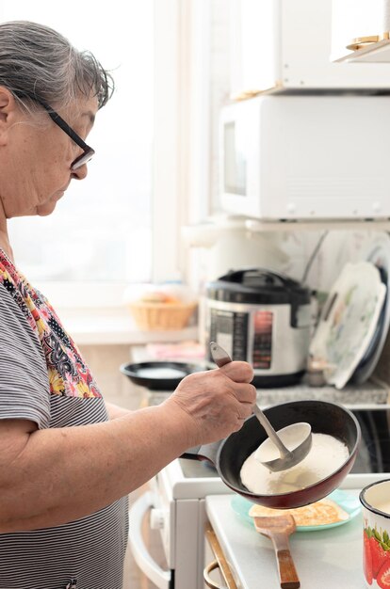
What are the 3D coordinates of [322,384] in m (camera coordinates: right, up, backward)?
(0.34, -0.24, -2.26)

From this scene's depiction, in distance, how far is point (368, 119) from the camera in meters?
1.84

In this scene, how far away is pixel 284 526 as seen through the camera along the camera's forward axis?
1.26 metres

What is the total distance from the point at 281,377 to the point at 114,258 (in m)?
1.21

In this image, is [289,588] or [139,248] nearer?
[289,588]

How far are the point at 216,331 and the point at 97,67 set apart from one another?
4.06ft

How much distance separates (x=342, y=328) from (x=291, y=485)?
41.7 inches

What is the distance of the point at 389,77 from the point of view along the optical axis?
1782 mm

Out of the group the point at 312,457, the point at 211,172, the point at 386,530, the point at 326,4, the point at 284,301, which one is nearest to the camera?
the point at 386,530

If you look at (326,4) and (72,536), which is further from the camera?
(326,4)

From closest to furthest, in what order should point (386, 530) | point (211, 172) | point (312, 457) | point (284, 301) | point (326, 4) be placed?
point (386, 530) < point (312, 457) < point (326, 4) < point (284, 301) < point (211, 172)

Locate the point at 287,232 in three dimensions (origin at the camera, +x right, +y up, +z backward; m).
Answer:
(0.30, 0.20, -2.74)

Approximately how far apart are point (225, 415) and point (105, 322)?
2069mm

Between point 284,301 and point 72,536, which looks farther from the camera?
point 284,301

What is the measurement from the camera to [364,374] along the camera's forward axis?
2188mm

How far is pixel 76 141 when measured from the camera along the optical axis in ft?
3.63

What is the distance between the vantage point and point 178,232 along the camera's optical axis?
10.7 ft

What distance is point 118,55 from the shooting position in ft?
10.4

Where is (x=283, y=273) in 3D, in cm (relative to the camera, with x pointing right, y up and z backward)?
(27, 6, -262)

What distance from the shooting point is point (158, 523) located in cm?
174

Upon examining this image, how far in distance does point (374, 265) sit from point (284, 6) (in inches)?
30.5

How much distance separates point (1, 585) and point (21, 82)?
64 centimetres

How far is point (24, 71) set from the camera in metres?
1.03
